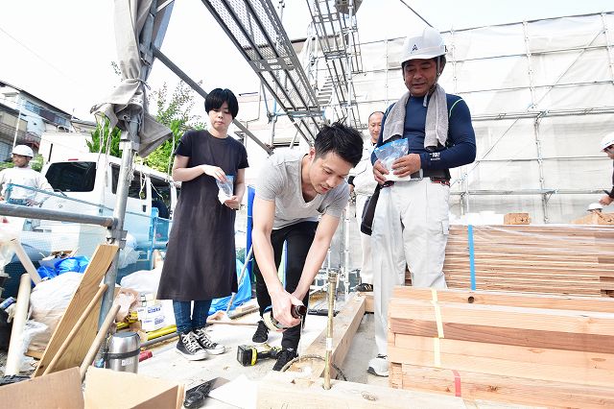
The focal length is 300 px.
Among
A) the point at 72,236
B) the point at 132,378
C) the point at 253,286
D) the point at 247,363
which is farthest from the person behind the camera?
the point at 253,286

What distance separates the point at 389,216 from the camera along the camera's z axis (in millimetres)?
1757

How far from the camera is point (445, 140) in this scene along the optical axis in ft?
5.60

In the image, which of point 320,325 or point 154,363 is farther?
point 320,325

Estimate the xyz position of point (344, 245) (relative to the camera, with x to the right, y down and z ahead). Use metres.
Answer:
(0.63, 0.67, 5.03)

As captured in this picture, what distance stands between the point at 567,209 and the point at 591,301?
23.8ft

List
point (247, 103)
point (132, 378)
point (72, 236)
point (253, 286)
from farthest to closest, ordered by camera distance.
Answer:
point (247, 103) > point (253, 286) > point (72, 236) > point (132, 378)

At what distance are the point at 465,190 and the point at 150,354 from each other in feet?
23.7

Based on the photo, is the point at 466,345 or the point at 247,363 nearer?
the point at 466,345

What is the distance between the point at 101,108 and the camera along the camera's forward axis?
1423mm

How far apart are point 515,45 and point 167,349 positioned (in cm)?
970

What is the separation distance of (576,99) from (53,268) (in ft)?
33.2

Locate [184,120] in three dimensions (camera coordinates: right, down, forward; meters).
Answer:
(-6.05, -4.15, 15.05)

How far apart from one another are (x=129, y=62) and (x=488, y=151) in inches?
305

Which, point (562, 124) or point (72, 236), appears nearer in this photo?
point (72, 236)

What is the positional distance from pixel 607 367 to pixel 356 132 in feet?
3.83

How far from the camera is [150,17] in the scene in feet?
5.09

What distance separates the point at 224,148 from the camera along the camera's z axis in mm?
2074

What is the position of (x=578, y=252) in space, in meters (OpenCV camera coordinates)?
(1.81, 0.32, 2.03)

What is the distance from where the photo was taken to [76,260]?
122 inches

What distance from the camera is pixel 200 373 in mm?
1599

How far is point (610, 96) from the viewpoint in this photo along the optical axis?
270 inches

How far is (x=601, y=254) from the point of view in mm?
2014
